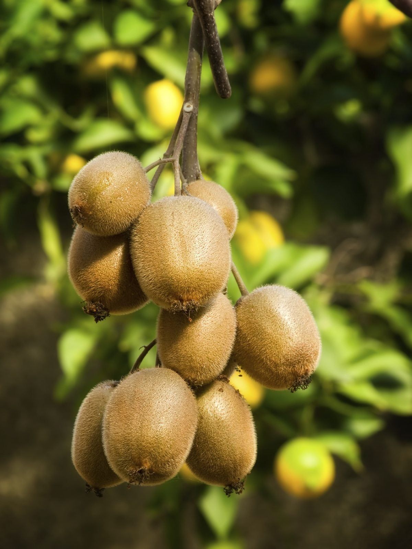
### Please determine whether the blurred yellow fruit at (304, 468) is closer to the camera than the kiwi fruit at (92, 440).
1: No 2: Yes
1

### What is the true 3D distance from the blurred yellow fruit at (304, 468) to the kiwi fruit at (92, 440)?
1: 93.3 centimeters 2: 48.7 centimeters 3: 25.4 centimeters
2

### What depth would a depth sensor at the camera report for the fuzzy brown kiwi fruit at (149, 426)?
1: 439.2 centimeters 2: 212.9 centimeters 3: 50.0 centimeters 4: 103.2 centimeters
3

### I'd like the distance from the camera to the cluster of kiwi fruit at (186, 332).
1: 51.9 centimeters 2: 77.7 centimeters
1

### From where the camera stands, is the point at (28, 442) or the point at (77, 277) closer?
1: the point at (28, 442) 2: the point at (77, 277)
2

